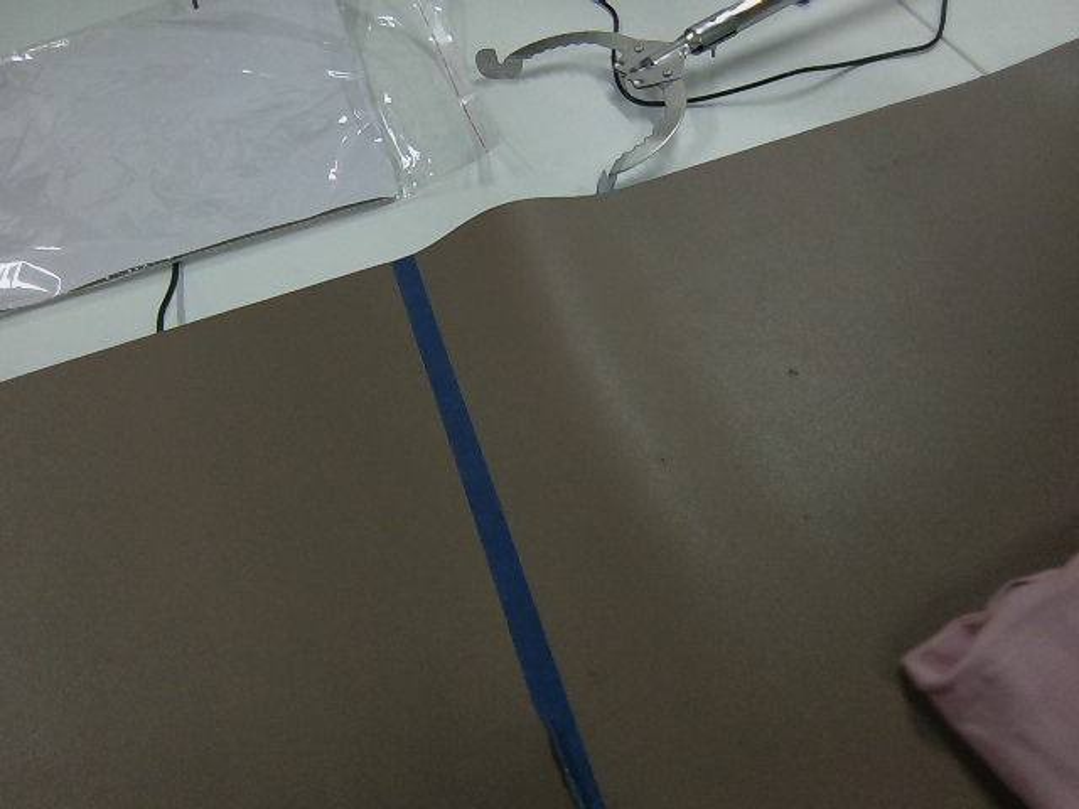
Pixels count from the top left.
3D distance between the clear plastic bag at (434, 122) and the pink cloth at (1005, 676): 481 mm.
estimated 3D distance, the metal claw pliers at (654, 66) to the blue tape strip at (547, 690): 440 mm.
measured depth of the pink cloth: 223 mm.
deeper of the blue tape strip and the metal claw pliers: The metal claw pliers.
